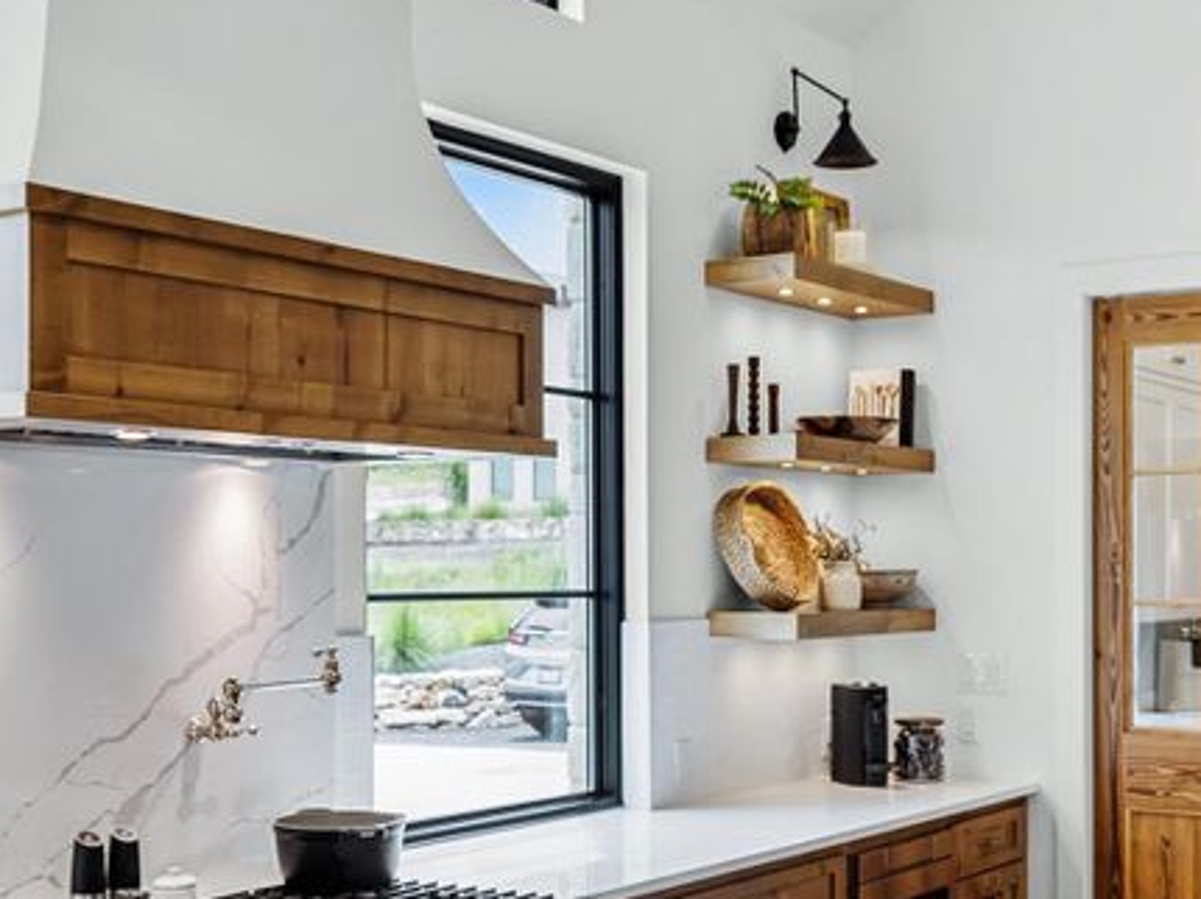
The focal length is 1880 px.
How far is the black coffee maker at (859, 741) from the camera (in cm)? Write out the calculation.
Endpoints: (859, 682), (859, 786)
True span ≈ 28.6 cm
Span in pixels = 786 - 682 = 104 px
Depth = focal length · true span / span in pixels = 1880 · 28.6 / 104 = 517.0 cm
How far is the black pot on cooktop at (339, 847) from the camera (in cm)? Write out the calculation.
Endpoints: (275, 850), (403, 850)
True span ≈ 22.7 cm
Span in pixels = 403 - 275 = 128 px
Depth = focal length · true span / span in pixels = 1880 · 22.7 / 128 = 333.4 cm
